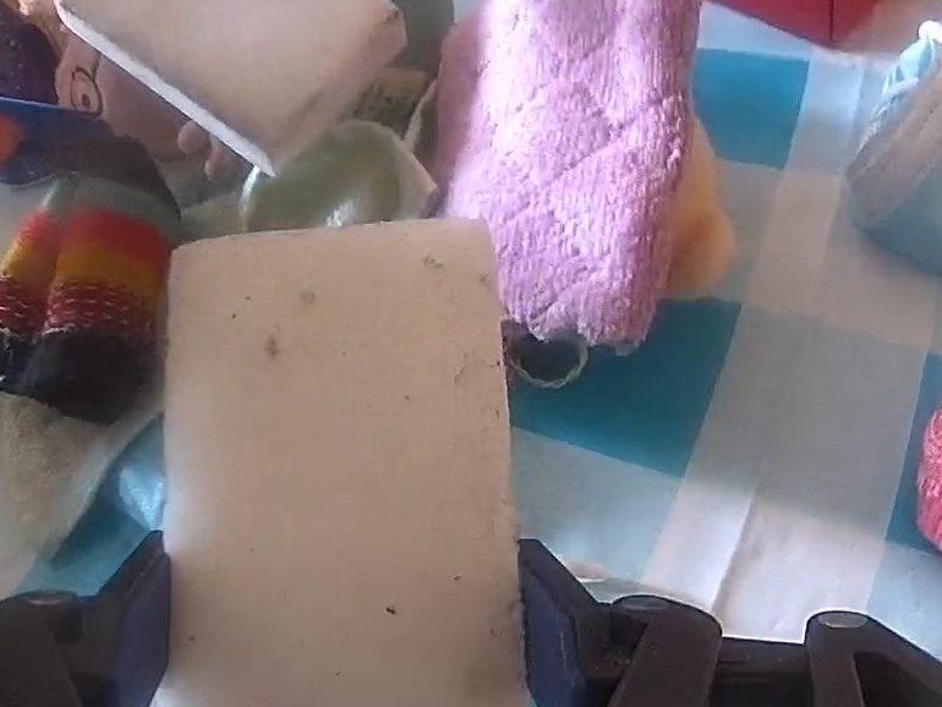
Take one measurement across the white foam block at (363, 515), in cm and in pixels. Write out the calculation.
Real size ≈ 4.5 cm
Endpoints: (164, 528), (510, 506)
Size in the image = √((510 - 164)² + (528 - 506)²) = 347 px
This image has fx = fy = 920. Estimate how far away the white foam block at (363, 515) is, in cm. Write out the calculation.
Distance from the camera = focal length · real size / size in the image = 920 · 4.5 / 347 = 11.9 cm
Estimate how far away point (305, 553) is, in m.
0.11
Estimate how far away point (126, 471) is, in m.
0.27
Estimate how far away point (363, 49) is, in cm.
24.7
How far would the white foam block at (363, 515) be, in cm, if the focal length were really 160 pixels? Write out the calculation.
Distance from the camera = focal length · real size / size in the image = 160 · 4.5 / 347 = 2.1 cm
